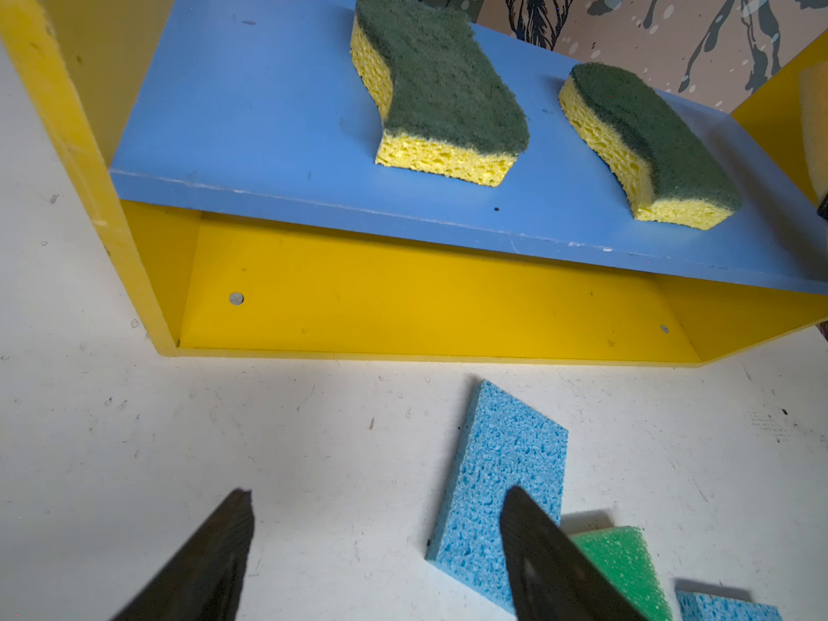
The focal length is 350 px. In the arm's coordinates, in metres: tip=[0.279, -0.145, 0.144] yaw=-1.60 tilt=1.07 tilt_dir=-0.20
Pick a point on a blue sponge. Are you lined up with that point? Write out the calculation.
Blue sponge: at (513, 445)
Spot straight below the gripper: (301, 527)
Gap right in the picture ~ 0.142 m
Gap up in the picture ~ 0.046 m
Picture right, in the arm's axes = (cos(yaw), sin(yaw)) = (cos(-1.60), sin(-1.60)) = (-0.029, -1.000)
Picture up, in the arm's axes = (-sin(yaw), cos(yaw)) = (1.000, -0.029)
Move = gap right * picture right + gap up * picture up = 0.142 * (-0.029, -1.000) + 0.046 * (1.000, -0.029) = (0.042, -0.143) m
Goal = tip + move = (0.279, -0.145) + (0.042, -0.143) = (0.321, -0.288) m
Distance to move = sqrt(0.042**2 + (-0.143)**2) = 0.149 m
Lined up (within 0.02 m)? 0.149 >= 0.02, so no
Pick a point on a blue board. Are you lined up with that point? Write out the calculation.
Blue board: at (250, 136)
Spot straight below the gripper: (301, 527)
Gap right in the picture ~ -0.052 m
Gap up in the picture ~ 0.116 m
Picture right, in the arm's axes = (cos(yaw), sin(yaw)) = (cos(-1.60), sin(-1.60)) = (-0.029, -1.000)
Picture up, in the arm's axes = (-sin(yaw), cos(yaw)) = (1.000, -0.029)
Move = gap right * picture right + gap up * picture up = -0.052 * (-0.029, -1.000) + 0.116 * (1.000, -0.029) = (0.118, 0.049) m
Goal = tip + move = (0.279, -0.145) + (0.118, 0.049) = (0.397, -0.096) m
Distance to move = sqrt(0.118**2 + 0.049**2) = 0.128 m
Lined up (within 0.02 m)? 0.128 >= 0.02, so no
